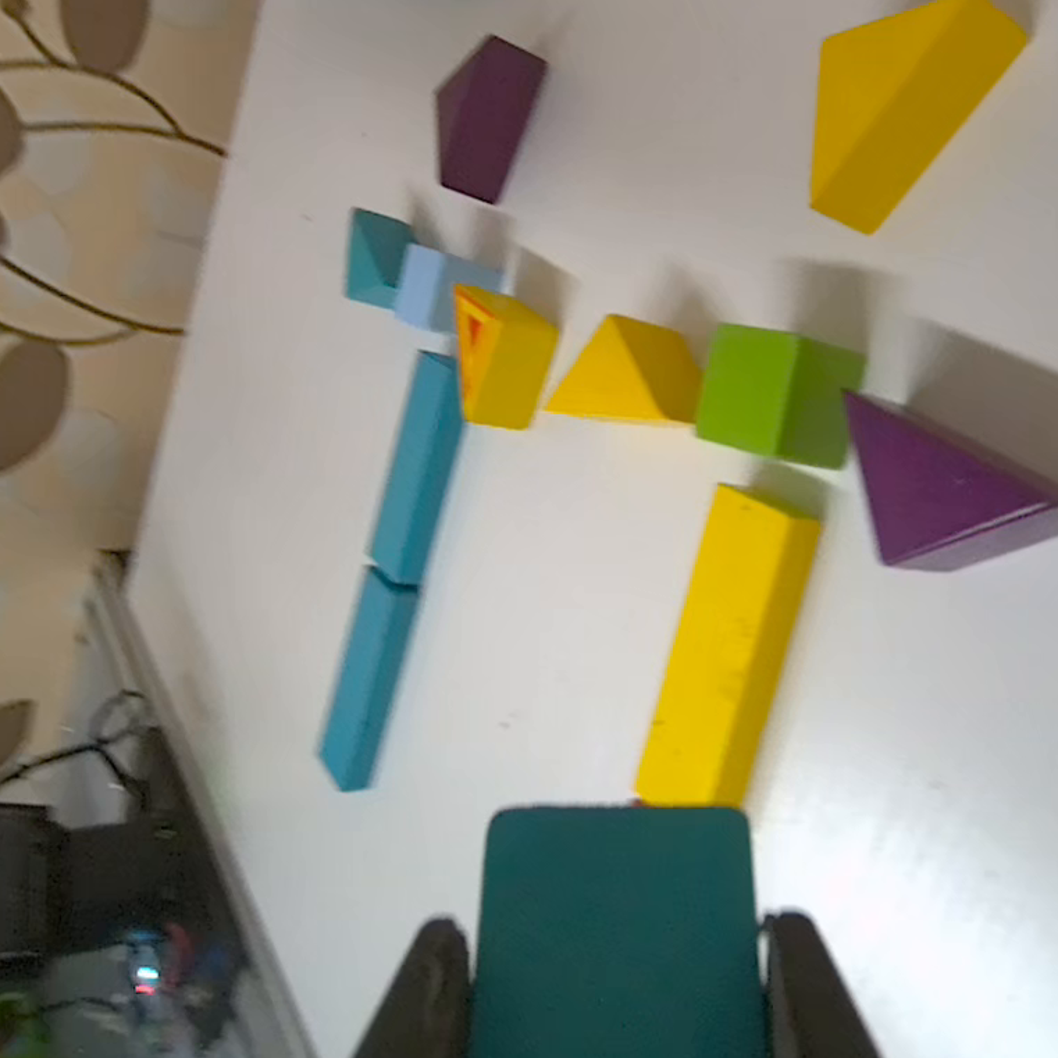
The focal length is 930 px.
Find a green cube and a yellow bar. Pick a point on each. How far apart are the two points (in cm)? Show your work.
Green cube: at (773, 374), depth ≈ 23.9 cm
Yellow bar: at (755, 554), depth ≈ 25.4 cm
Gap in the image plane ≈ 4.4 cm
Depth gap = 25.4 − 23.9 = 1.5 cm
Straight-line distance = √(gap in the image plane² + depth gap²) = √(4.4² + 1.5²) = 4.6 cm
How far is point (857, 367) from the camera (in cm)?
24.7
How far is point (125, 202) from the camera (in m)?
0.698
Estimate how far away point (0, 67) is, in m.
0.624
